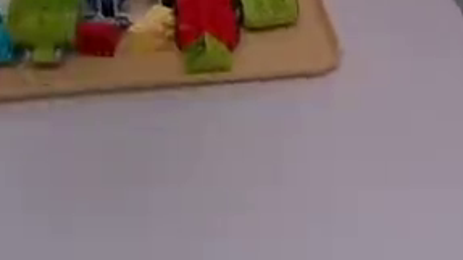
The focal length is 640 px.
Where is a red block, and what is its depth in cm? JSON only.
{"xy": [95, 36], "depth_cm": 59.9}
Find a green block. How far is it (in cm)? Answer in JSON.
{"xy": [266, 0], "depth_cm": 65.3}
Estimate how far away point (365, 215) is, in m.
0.48
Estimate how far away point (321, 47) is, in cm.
63.3
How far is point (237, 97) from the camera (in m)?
0.58
